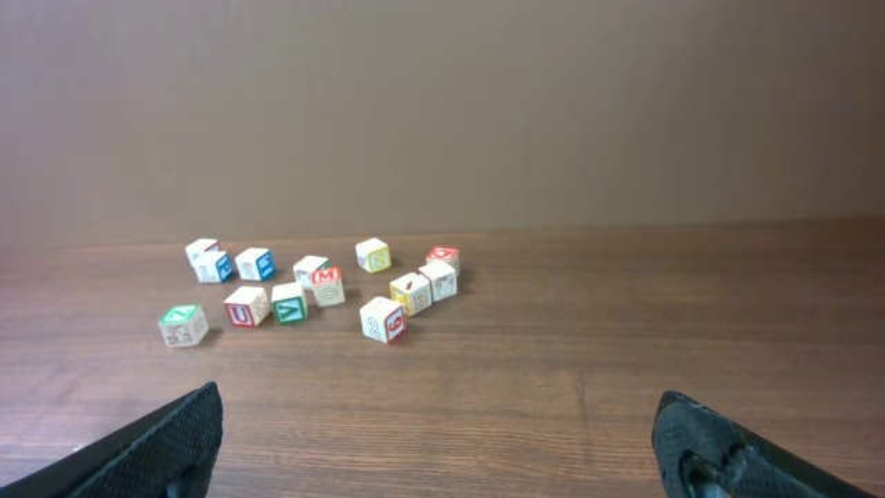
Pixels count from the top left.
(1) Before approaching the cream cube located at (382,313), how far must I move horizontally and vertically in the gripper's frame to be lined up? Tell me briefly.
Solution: The gripper should go 0.05 m left and 0.16 m down.
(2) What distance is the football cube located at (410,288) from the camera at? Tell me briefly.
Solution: It's 0.45 m away.
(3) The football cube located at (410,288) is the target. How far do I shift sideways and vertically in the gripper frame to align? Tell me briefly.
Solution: It's 0.03 m left and 0.15 m down.
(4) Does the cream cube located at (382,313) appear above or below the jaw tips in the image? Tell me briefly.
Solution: In the image, the cream cube located at (382,313) is above the jaw tips.
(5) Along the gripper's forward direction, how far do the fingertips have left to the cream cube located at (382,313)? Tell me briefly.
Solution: About 0.28 m, forward only.
